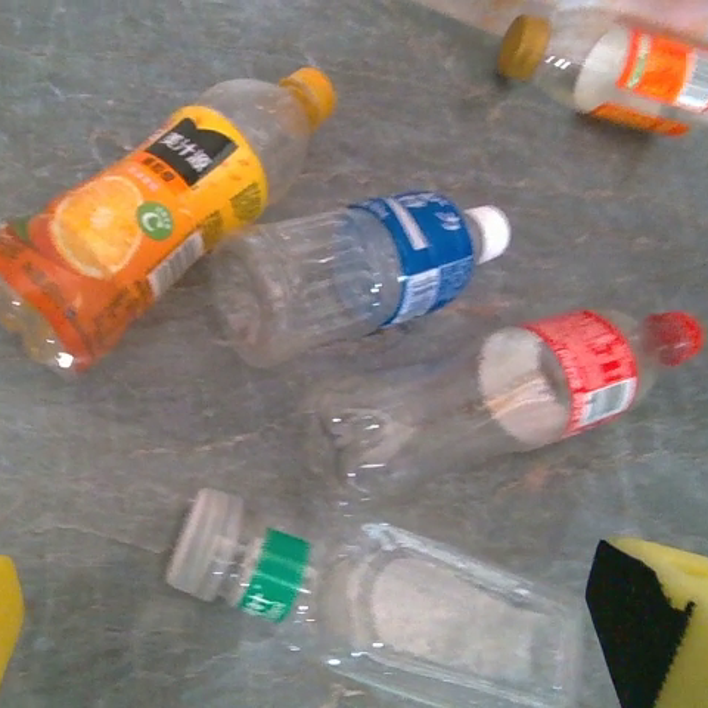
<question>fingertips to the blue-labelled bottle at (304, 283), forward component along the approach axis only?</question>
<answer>163mm more.</answer>
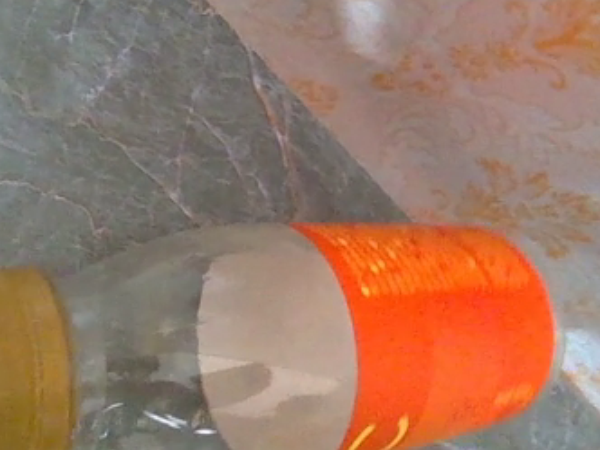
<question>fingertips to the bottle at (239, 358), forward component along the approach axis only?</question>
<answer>33mm more.</answer>
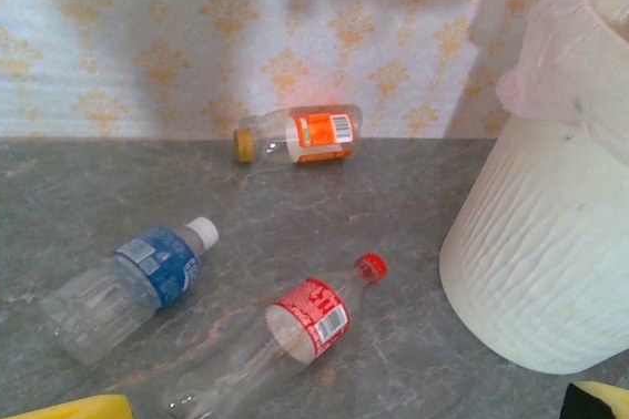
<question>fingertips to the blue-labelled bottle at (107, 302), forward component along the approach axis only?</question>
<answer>223mm more.</answer>
